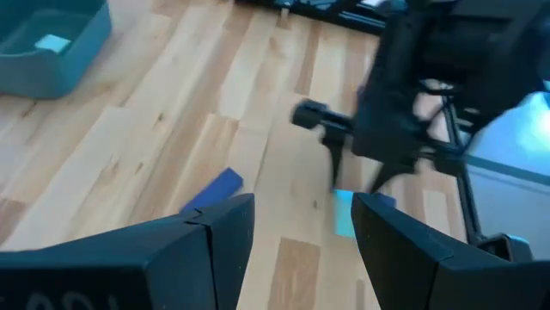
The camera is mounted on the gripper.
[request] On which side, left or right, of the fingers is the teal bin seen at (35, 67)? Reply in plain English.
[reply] Aligning the TCP with the teal bin seen at (35, 67) requires a shift to the left.
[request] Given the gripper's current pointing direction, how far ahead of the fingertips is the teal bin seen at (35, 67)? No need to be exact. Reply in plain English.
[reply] Depth-wise, along the approach, the teal bin seen at (35, 67) lies in front of the fingers by 23 centimetres.
